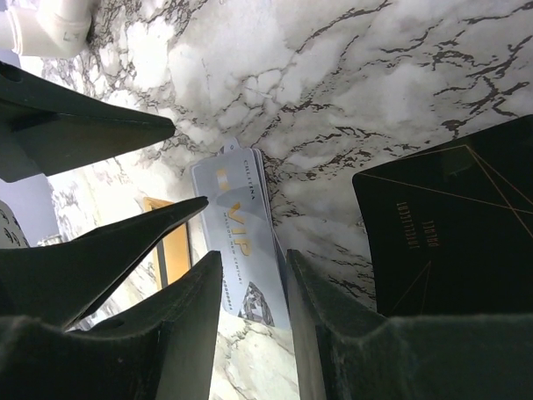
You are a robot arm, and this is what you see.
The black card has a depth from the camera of 9.4 cm.
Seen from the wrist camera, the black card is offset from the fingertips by 5.7 cm right.
